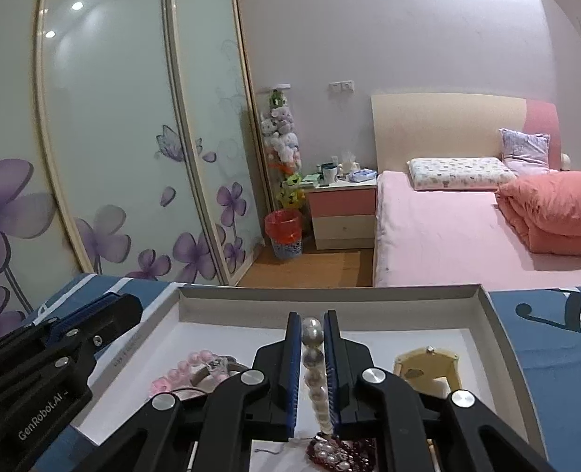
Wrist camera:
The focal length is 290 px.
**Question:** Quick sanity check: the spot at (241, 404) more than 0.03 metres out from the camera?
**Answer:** Yes

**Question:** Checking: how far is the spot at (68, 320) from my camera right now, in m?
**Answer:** Roughly 0.118 metres

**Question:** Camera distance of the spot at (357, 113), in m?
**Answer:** Roughly 1.895 metres

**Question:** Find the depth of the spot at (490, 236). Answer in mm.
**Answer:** Roughly 935 millimetres

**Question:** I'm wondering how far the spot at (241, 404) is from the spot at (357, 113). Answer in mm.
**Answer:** Roughly 2104 millimetres

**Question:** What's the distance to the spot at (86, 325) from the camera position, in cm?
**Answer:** Roughly 10.8 centimetres

